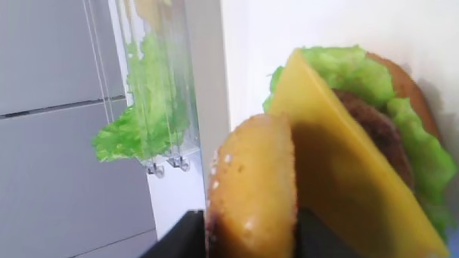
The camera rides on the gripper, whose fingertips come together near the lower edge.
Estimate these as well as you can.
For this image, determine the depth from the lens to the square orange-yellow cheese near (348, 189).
139 millimeters.
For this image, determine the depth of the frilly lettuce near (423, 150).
137 millimeters.
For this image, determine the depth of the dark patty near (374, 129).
135 millimeters.
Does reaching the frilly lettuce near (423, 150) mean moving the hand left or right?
Right.
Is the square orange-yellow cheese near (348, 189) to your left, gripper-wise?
No.
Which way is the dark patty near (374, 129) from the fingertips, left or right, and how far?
Right by 47 millimeters.
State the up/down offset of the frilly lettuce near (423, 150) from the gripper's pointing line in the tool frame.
Up by 25 millimeters.
